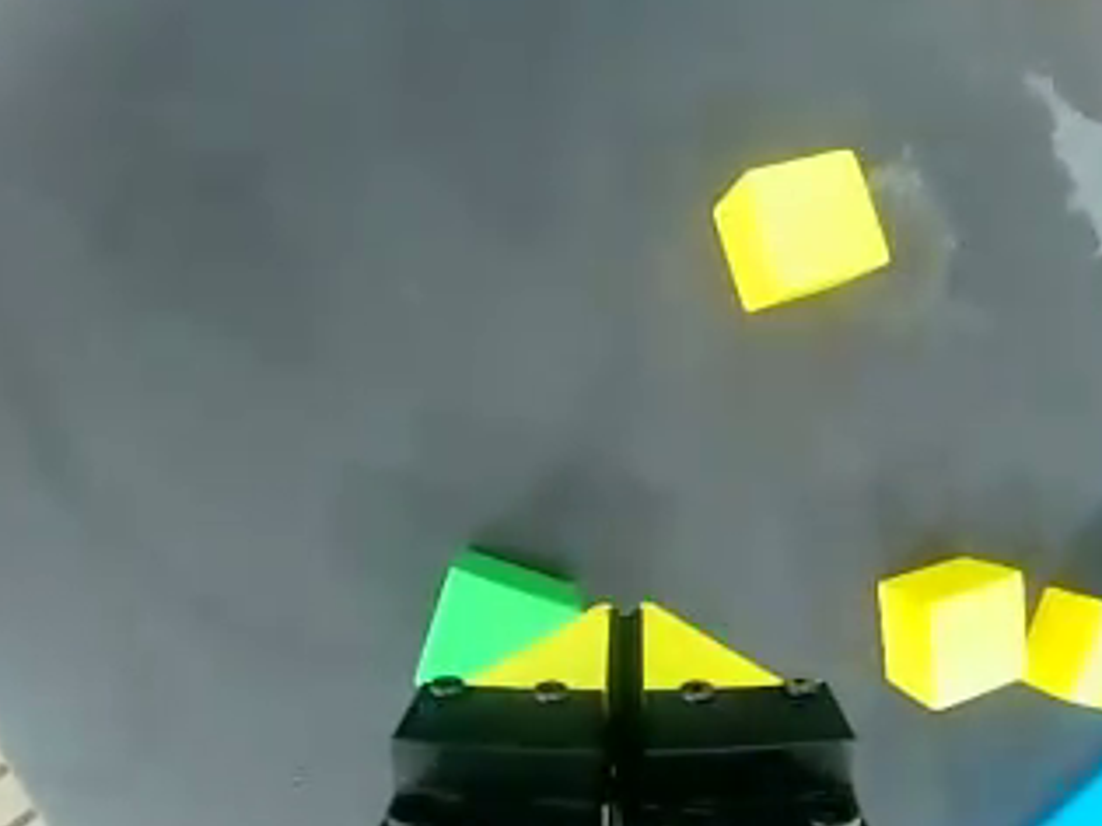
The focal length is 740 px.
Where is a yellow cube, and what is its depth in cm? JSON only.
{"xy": [795, 222], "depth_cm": 16.6}
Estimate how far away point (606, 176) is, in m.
0.19
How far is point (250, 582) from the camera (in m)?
0.17
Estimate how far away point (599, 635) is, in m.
0.10
